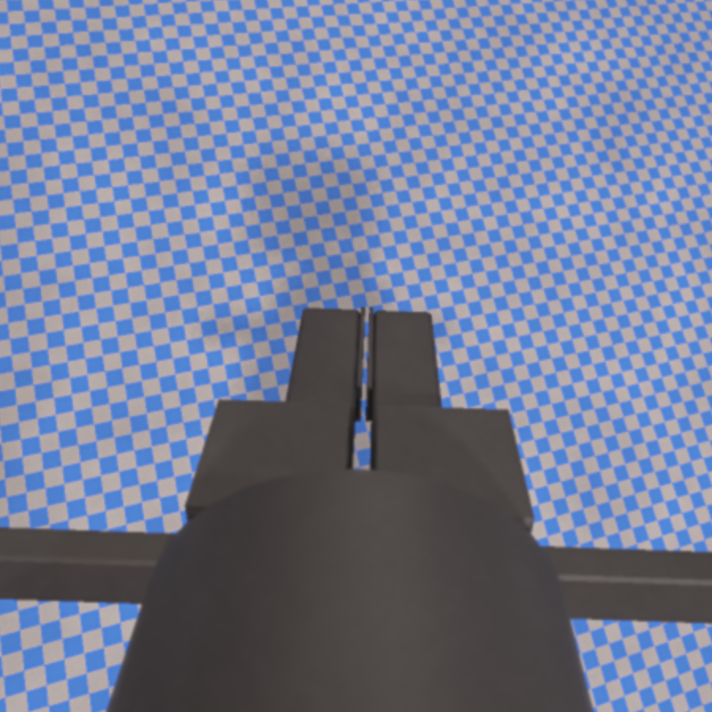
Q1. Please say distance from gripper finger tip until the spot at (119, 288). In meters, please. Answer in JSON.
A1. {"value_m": 0.260}

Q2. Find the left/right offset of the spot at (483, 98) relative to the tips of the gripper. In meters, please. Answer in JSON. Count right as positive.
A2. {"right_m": 0.072}

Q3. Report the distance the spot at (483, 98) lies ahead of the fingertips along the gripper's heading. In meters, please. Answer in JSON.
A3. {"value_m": 0.337}

